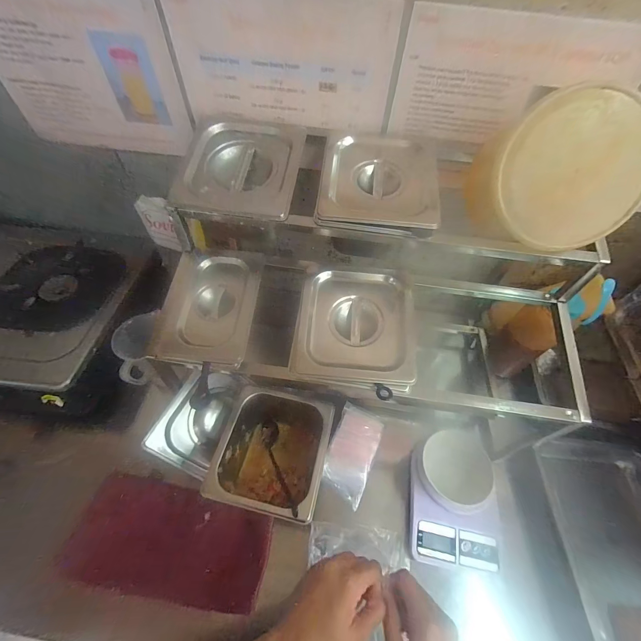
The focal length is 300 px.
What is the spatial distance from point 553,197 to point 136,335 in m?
0.66

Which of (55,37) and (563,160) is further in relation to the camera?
(55,37)

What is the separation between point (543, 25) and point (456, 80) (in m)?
0.10

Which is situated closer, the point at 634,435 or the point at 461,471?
the point at 461,471

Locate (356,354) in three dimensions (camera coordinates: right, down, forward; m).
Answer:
(0.049, 0.046, 0.405)

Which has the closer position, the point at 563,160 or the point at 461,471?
the point at 563,160

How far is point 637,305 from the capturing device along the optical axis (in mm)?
616

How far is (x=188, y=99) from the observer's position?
459 millimetres

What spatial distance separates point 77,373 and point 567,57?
2.732 feet

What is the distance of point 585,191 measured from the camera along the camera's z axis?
338 mm

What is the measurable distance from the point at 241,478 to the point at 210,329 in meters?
0.25

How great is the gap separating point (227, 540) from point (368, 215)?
0.52 m

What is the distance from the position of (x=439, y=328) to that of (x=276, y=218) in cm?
53.7

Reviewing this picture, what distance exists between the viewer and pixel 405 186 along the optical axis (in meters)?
0.42

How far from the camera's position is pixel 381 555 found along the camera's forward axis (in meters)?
0.45

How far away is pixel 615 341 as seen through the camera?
0.62 meters

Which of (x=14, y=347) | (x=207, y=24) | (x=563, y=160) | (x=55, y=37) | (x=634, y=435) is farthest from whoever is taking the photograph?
(x=14, y=347)

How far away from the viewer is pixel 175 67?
0.43 metres

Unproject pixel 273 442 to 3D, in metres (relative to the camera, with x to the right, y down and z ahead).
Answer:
(-0.084, 0.218, 0.533)

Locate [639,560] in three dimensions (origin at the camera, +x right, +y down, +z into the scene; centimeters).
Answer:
(50.4, 37.9, 47.3)

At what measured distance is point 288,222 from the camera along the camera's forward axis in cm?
40.0

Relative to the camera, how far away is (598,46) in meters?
0.35

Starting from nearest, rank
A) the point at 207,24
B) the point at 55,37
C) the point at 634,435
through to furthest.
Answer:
1. the point at 207,24
2. the point at 55,37
3. the point at 634,435
